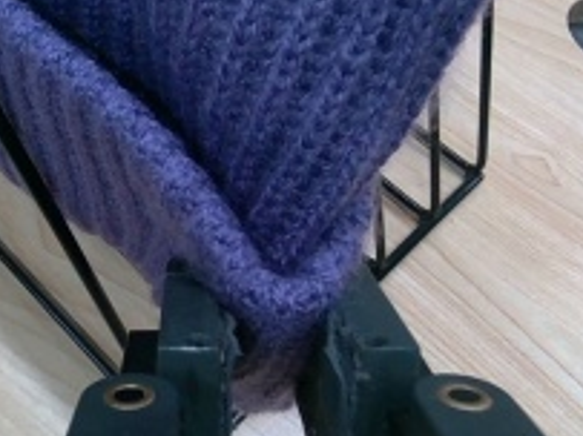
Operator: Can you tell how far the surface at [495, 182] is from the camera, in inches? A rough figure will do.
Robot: 10 inches
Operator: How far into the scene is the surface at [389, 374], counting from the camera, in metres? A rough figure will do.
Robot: 0.07 metres
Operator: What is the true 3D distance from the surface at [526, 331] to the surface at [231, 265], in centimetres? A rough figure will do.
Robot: 18 centimetres
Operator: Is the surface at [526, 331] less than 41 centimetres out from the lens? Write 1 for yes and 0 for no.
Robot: 1
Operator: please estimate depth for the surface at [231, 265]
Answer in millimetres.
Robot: 74 millimetres
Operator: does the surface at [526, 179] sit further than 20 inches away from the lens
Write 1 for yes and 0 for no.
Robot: 0
